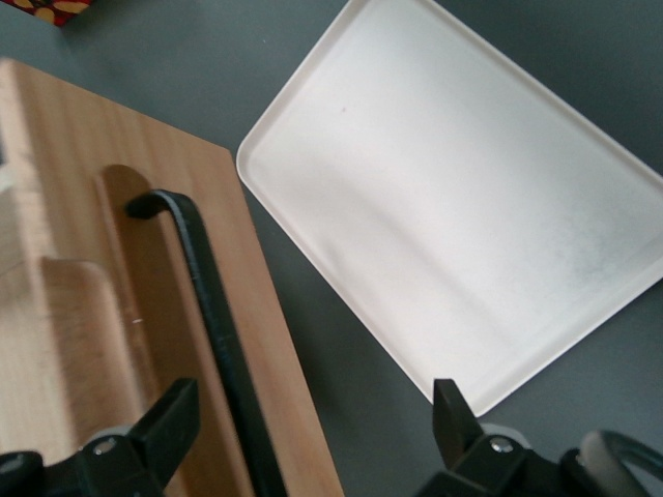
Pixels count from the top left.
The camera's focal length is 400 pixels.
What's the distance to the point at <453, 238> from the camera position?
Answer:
0.381 m
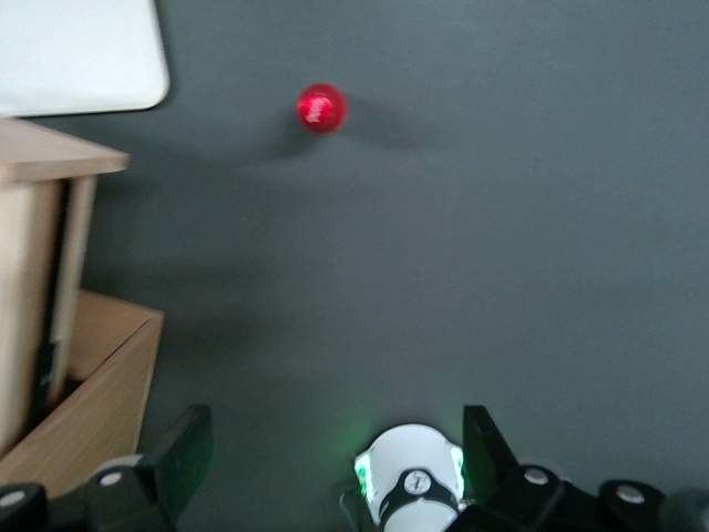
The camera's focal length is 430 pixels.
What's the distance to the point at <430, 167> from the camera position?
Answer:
0.560 m
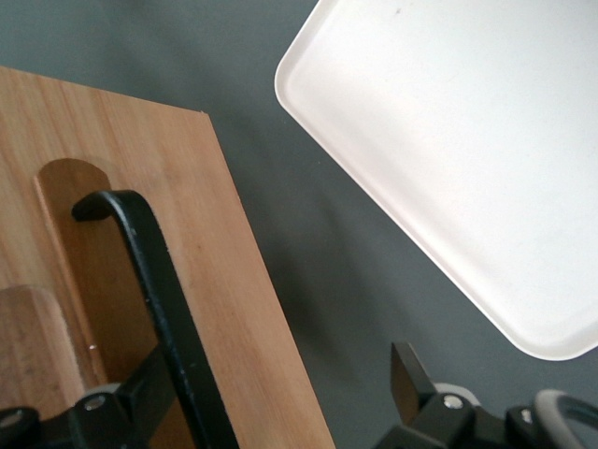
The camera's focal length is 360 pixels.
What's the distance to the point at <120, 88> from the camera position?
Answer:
0.517 m
